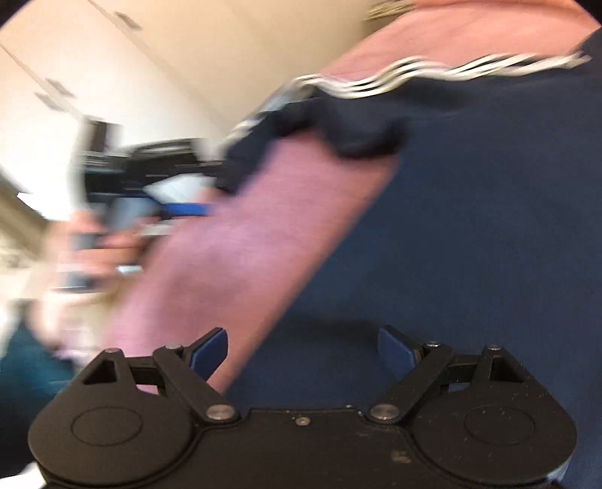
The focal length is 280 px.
[INFO] farther target (the spot at column 230, row 381, the spot at column 484, row 200): the spot at column 230, row 381
[INFO] farther target (the spot at column 324, row 197, the spot at column 431, row 38): the spot at column 431, row 38
[INFO] farther target (the spot at column 265, row 146, the spot at column 406, row 272): the spot at column 265, row 146
[INFO] range the spot at column 230, row 381 to the spot at column 324, row 197: 7.3 in
[INFO] Euclidean distance the spot at column 484, row 200 to the spot at column 527, row 334: 3.7 in
[INFO] range to the spot at column 527, row 334: 4.4 in
[INFO] estimated 3D distance, the spot at column 265, row 146 to the spot at column 406, row 272: 12.3 in
